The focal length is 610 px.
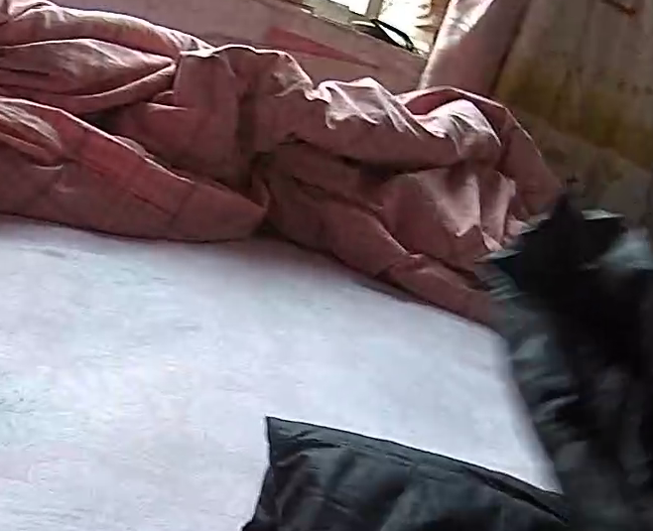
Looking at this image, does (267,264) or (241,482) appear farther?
(267,264)

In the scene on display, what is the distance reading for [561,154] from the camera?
1.292m

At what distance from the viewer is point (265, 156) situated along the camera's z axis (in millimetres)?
693

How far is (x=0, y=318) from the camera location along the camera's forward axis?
31.4 cm

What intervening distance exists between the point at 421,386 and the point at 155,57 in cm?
45.6

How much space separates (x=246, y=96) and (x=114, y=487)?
0.502 m

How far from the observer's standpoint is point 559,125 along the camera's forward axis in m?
1.279

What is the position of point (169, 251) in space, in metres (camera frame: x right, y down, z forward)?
(-0.138, -0.014, 0.530)

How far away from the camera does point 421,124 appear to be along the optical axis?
2.601 feet

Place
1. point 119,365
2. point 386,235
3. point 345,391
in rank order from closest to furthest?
point 119,365
point 345,391
point 386,235

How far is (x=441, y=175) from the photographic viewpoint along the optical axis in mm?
799

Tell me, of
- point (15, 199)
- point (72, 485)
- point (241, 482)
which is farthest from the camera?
point (15, 199)

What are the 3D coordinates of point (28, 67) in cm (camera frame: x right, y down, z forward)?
(-26.6, -20.2, 51.3)

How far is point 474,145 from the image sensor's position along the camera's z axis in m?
0.871

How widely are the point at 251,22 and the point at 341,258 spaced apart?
0.691 meters

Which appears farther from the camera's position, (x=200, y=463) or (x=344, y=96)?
(x=344, y=96)

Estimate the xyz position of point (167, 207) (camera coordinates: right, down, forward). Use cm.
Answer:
(-14.6, -5.6, 56.0)

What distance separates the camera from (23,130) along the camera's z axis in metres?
0.473

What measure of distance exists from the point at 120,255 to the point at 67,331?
15.4 cm

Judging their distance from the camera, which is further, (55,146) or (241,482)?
(55,146)

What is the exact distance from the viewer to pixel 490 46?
3.792ft

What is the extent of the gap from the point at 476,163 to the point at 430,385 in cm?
48.6

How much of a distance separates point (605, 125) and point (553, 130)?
4.90 inches
